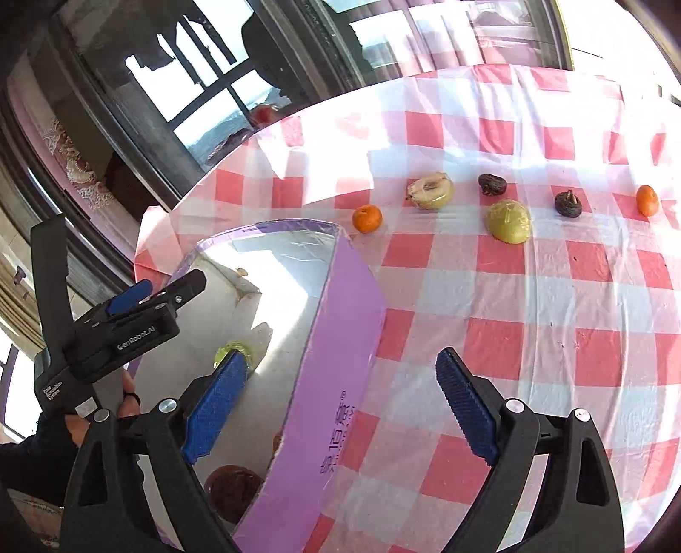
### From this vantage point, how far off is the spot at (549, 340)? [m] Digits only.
0.178

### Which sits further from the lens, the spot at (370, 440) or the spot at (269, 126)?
spot at (269, 126)

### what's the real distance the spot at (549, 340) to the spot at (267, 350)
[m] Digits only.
0.314

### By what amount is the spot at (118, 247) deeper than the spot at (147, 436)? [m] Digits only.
0.793

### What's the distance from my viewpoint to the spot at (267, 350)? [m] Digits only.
0.313

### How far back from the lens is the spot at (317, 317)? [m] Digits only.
0.153

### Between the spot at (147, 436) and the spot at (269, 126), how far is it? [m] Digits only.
0.473

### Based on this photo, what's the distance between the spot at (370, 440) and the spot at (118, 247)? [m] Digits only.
1.237

